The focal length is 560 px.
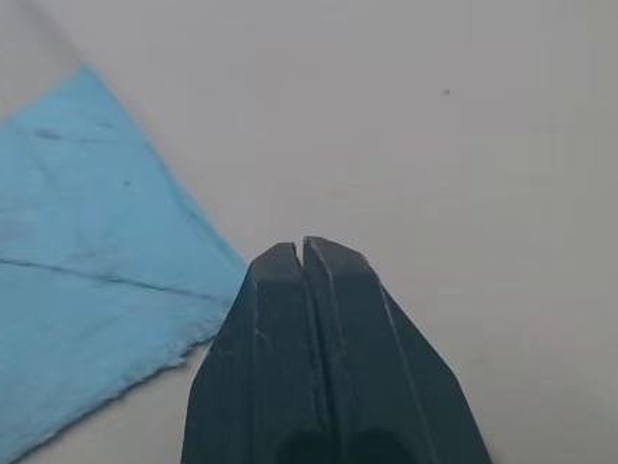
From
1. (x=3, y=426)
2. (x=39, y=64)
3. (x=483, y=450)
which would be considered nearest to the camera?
(x=483, y=450)

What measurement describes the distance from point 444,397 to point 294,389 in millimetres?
17

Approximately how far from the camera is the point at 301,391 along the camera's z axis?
0.062m

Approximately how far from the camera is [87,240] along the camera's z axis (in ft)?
0.352

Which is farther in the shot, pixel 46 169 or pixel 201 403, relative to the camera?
pixel 46 169

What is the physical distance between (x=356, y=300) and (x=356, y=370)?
0.011 meters

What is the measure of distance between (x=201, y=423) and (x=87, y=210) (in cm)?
6.5

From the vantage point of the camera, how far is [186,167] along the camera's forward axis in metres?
0.118

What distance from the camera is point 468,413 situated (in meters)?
0.064

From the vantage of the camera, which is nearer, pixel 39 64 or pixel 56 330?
pixel 56 330

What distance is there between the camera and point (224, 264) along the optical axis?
0.342ft

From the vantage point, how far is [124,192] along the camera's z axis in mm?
114

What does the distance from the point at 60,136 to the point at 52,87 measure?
0.019m

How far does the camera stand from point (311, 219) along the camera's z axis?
0.112 m

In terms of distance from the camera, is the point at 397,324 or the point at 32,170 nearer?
the point at 397,324

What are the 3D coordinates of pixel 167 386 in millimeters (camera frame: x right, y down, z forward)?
(-24, 26, 93)

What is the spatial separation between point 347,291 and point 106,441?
0.048 meters

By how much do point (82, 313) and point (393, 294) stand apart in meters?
0.057

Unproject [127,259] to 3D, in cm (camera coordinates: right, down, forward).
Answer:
(-3.5, 0.5, 10.5)

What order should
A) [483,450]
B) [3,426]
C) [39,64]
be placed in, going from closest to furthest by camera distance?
1. [483,450]
2. [3,426]
3. [39,64]

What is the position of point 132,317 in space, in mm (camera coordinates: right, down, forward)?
(-32, 15, 98)

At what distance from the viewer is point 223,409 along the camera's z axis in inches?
2.47

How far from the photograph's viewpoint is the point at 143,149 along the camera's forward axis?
121mm
